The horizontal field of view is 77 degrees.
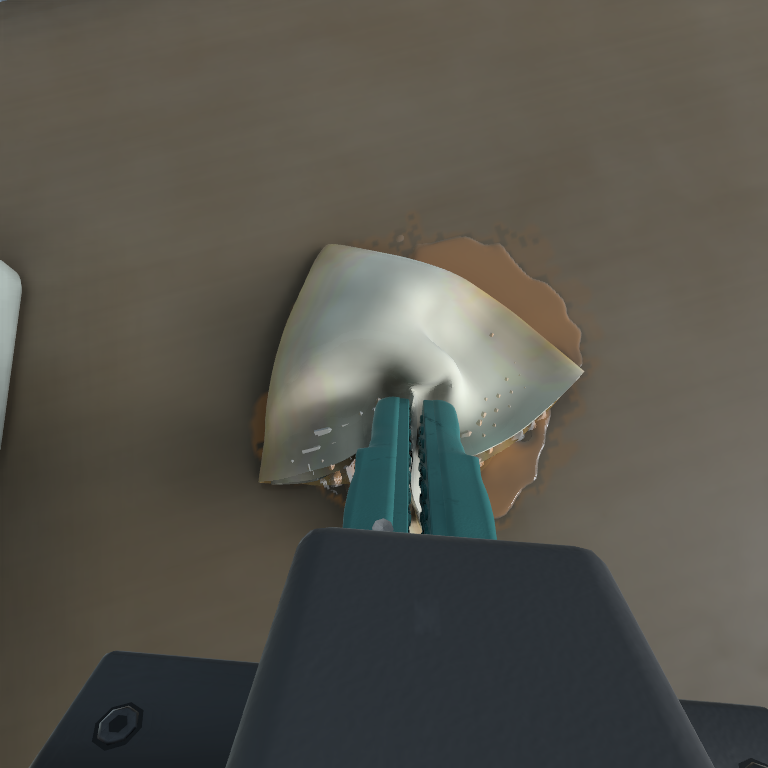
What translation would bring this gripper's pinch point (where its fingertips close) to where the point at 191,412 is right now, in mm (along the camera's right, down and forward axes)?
(-82, -2, 9)

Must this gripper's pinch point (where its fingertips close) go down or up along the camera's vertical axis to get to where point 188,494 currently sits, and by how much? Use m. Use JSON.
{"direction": "down", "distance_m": 0.026}

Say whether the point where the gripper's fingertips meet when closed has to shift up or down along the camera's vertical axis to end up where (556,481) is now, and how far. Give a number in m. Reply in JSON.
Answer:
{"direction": "down", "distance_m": 0.022}

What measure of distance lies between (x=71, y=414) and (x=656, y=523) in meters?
0.213

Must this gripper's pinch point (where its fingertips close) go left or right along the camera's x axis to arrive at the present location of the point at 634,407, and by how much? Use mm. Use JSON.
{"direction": "right", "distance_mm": 81}

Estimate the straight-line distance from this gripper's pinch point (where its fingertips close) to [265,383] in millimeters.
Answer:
58

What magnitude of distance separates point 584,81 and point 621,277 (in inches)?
3.82

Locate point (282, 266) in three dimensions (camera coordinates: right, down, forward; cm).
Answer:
(-4.1, -4.7, 19.2)

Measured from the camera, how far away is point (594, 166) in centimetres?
20.3

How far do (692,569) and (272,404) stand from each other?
153 mm

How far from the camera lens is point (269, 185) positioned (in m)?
0.202

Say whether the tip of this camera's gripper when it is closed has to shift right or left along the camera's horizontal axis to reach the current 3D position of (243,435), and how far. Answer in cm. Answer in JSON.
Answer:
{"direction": "left", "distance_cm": 6.2}

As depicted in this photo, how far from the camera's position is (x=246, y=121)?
0.693 feet

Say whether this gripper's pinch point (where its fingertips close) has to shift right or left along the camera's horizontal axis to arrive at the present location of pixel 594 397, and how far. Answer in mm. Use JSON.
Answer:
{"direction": "right", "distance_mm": 67}

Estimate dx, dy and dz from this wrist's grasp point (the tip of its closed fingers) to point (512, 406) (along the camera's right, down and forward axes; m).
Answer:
(0.036, -0.005, 0.005)

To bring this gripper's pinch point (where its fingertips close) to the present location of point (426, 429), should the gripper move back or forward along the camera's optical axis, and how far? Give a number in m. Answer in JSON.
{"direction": "back", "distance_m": 0.025}

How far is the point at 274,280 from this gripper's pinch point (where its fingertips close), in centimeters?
8.0

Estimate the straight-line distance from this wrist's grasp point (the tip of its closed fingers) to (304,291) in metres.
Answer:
0.064

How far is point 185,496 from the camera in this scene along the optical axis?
169 mm

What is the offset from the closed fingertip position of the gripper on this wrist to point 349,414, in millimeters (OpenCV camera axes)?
(-23, -2, 5)
